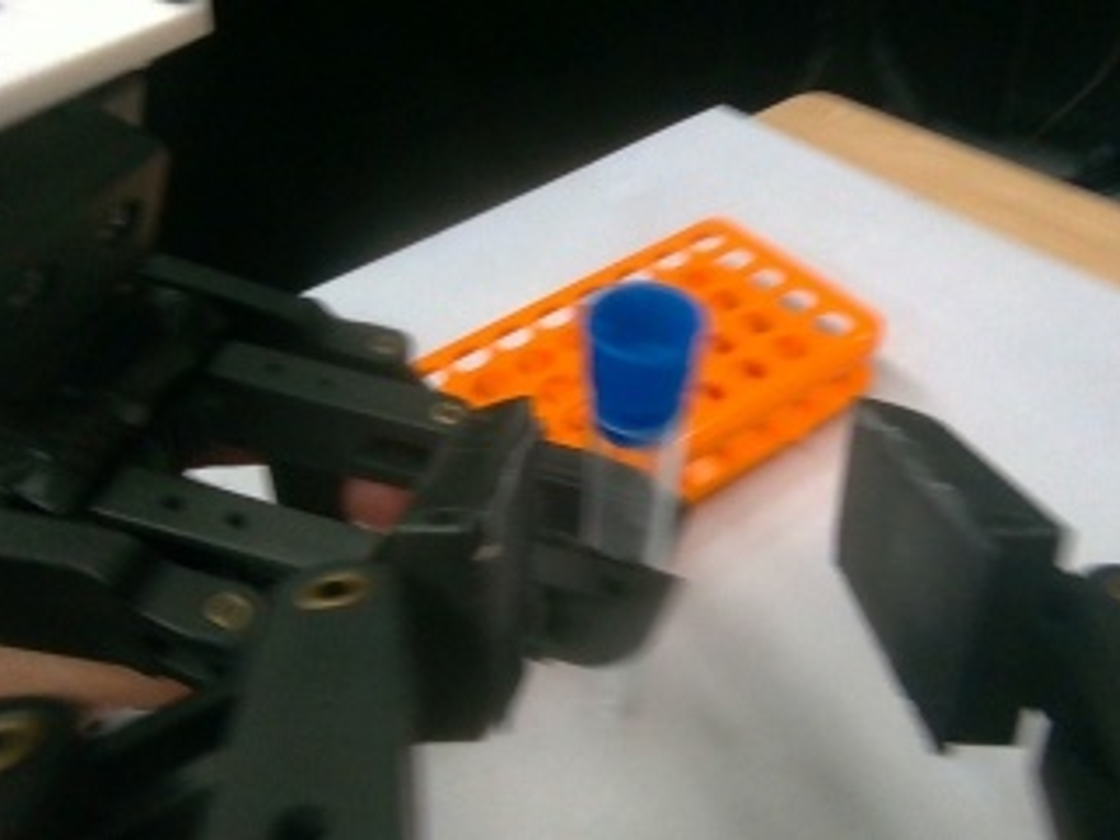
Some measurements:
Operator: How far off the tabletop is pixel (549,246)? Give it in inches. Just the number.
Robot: 0.0
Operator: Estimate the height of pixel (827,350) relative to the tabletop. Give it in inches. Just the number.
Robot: 1.8
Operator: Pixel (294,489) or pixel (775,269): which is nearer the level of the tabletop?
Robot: pixel (775,269)
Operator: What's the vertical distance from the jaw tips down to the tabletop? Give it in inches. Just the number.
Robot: 7.2
